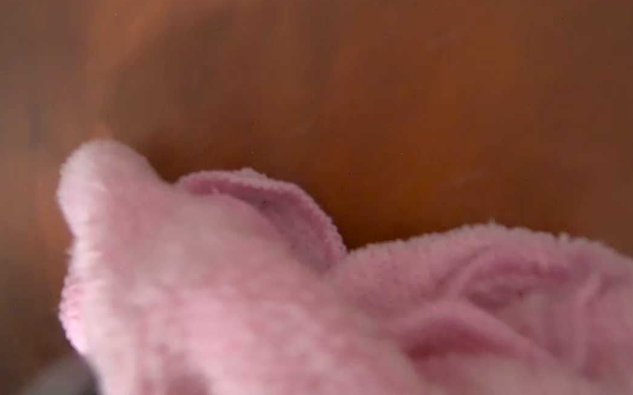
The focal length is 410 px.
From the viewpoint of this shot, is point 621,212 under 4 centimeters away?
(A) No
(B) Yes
(A)
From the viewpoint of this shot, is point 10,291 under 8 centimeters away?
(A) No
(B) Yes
(A)
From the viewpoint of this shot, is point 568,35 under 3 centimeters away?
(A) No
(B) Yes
(A)
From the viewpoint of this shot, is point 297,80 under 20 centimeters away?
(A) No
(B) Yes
(B)
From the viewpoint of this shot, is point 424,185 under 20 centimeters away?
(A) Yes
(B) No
(A)
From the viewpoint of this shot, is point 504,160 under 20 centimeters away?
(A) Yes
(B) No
(A)
